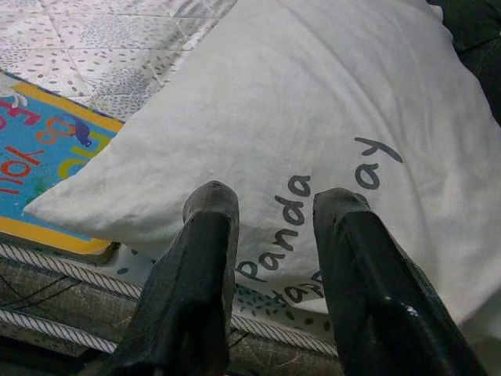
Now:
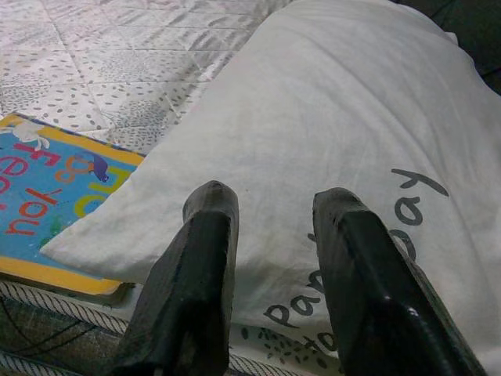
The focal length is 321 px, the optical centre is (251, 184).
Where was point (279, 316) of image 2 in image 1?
[249, 271]
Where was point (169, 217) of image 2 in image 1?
[147, 180]
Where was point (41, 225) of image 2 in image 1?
[24, 185]
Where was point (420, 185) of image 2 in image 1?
[380, 152]
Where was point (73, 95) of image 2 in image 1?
[53, 61]
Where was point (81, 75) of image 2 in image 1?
[62, 40]
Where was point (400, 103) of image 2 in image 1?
[369, 75]
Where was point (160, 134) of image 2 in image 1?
[143, 102]
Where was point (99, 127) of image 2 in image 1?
[81, 94]
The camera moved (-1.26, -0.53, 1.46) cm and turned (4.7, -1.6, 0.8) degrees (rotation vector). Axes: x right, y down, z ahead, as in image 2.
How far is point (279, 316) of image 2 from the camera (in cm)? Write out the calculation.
Match in image 1: (249, 271)
Lens distortion: small
With the camera's turn undone = (249, 271) rotated by (-4.7, 1.6, -0.8) degrees = (259, 300)
Parallax in x = 259 - 279 = -20 px
Pixels from centre = 259 - 251 = 8 px
Depth = (focal length · move right - pixels from centre · move ahead) / parallax = (321 · (-1.26) - 8 · 1.46) / (-20) = (-404.46 - 11.68) / (-20) = -416.14 / (-20) = 20.8 cm
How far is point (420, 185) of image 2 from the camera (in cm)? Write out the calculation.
Match in image 1: (380, 152)
Lens distortion: small
With the camera's turn undone = (380, 152) rotated by (-4.7, 1.6, -0.8) degrees = (390, 176)
Parallax in x = 390 - 420 = -30 px
Pixels from centre = 390 - 251 = 139 px
Depth = (focal length · move right - pixels from centre · move ahead) / parallax = (321 · (-1.26) - 139 · 1.46) / (-30) = (-404.46 - 202.94) / (-30) = -607.4 / (-30) = 20.2 cm
